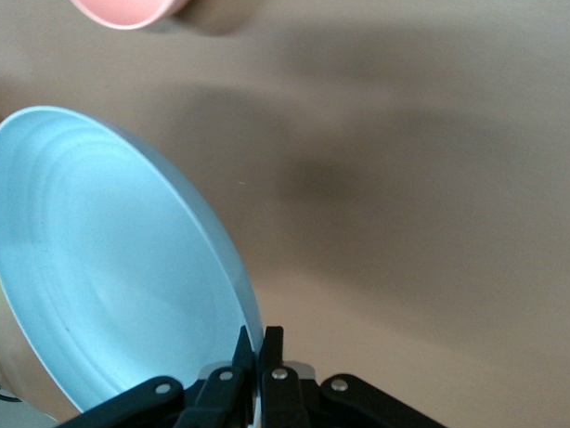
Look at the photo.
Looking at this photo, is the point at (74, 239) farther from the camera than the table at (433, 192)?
No.
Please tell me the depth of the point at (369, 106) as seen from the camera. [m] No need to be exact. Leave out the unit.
0.27
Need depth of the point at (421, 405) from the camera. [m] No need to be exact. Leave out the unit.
0.38
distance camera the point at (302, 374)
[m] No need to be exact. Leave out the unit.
0.12
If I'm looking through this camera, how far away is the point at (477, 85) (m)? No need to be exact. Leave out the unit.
0.24
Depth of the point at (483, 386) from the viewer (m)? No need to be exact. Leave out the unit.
0.34
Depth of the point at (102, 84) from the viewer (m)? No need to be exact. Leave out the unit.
0.37
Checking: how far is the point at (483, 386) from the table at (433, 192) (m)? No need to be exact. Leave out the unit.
0.20
